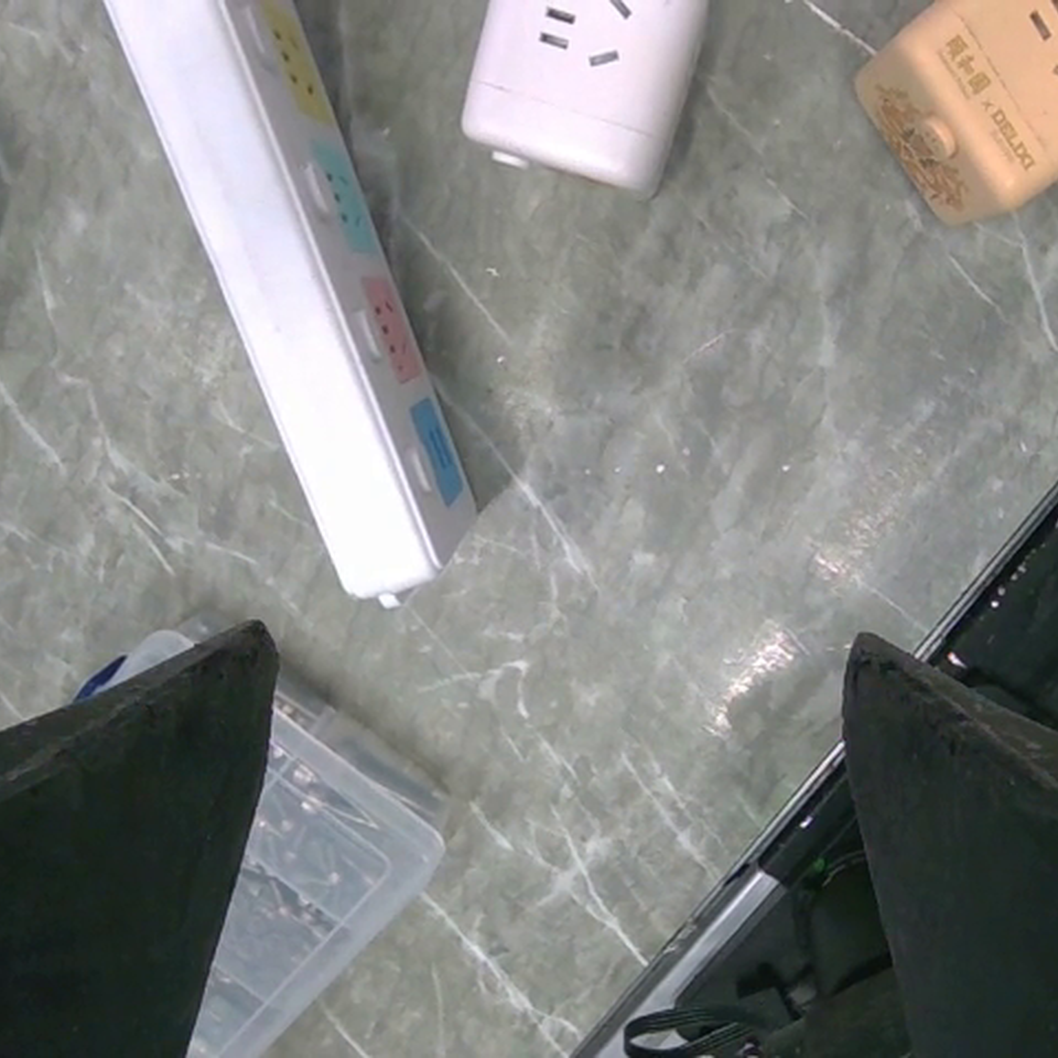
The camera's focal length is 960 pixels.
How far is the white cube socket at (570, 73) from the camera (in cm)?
26.1
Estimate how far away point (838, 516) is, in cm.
34.3
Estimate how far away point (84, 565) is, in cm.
37.3
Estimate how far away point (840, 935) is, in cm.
33.3
